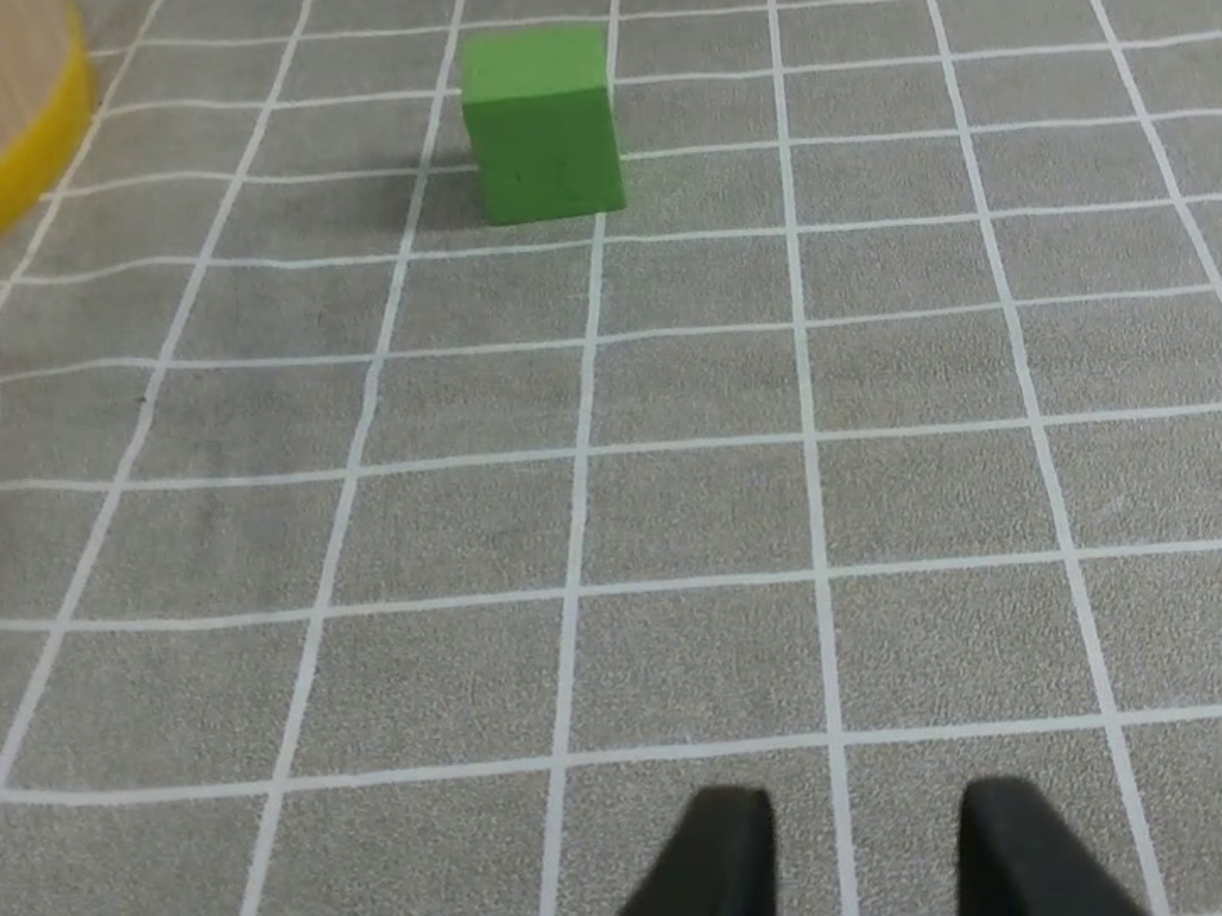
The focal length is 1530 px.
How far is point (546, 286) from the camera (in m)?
0.356
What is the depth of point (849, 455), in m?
0.309
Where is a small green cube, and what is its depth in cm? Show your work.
Location: (531, 70)
Endpoints: (527, 29), (551, 218)
Size in pixels = √((551 − 527)² + (218 − 29)²) = 191 px
Actual size ≈ 4.4 cm
Distance from the camera = focal length × actual size / size in pixels = 1530 × 4.4 / 191 = 35.2 cm
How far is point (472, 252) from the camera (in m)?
0.366
